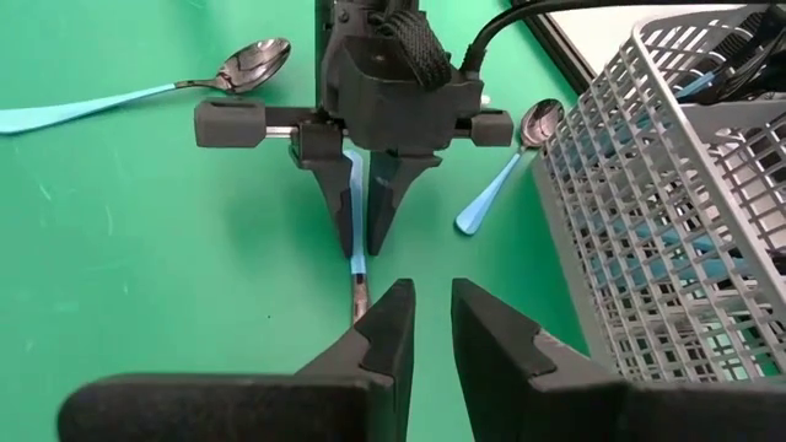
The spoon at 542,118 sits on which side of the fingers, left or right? right
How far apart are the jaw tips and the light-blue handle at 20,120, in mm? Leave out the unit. 311
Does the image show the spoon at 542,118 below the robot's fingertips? no
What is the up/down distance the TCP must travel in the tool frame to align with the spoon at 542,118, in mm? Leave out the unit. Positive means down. -19
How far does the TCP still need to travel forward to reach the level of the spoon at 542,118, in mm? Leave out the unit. 269
